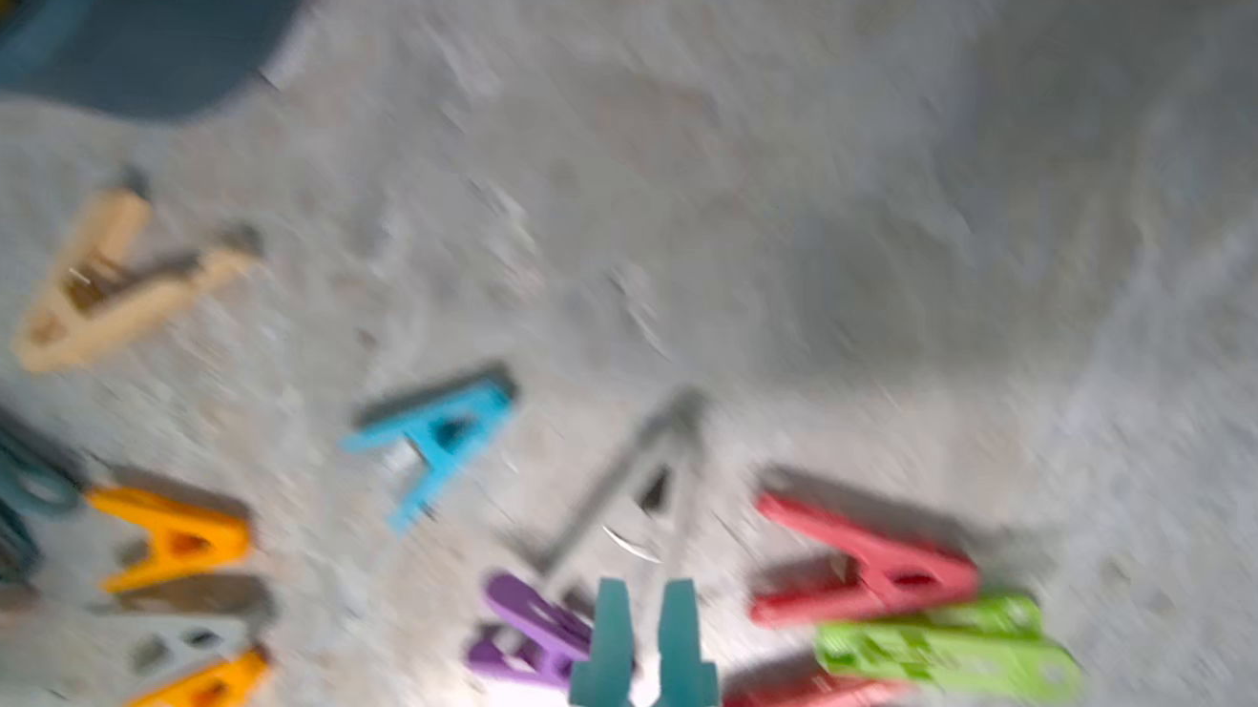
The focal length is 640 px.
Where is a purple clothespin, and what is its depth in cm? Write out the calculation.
Position in the image: (556, 634)
Endpoints: (521, 681), (543, 598)
Size in pixels = sqrt((543 - 521)**2 + (681 - 598)**2) = 86 px
Real size ~ 2.5 cm
Depth = focal length * real size / size in pixels = 640 * 2.5 / 86 = 18.6 cm
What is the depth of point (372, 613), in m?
0.193
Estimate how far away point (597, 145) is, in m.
0.171
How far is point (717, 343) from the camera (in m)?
0.172
